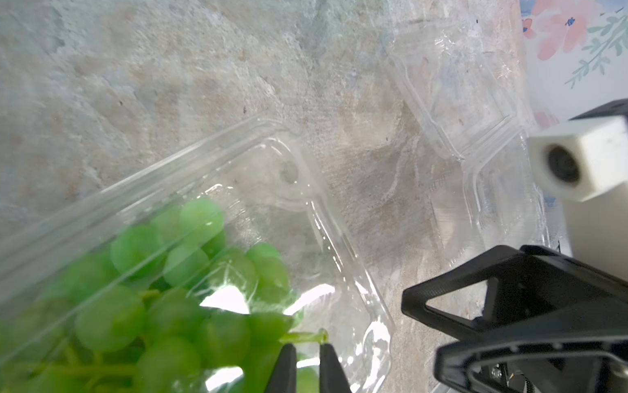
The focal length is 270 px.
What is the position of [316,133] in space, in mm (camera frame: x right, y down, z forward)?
(2, -44, 205)

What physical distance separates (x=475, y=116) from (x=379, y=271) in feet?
0.862

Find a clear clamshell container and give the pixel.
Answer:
(345, 245)

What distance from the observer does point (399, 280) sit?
25.7 cm

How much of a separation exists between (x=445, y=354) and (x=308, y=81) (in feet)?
0.578

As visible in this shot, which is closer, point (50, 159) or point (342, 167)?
point (50, 159)

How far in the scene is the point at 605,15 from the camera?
1.588 feet

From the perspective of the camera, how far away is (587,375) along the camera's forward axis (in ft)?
0.337

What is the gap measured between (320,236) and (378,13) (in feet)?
0.668

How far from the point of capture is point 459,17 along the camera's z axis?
0.358 m

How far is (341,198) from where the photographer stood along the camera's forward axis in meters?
0.217

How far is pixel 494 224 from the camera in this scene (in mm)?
394

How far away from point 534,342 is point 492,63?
1.433 feet

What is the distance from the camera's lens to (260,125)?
0.582 ft

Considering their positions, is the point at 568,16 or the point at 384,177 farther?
the point at 568,16

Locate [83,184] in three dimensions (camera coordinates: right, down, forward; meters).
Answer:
(-0.105, -0.005, 0.122)

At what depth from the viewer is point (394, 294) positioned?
0.251 meters
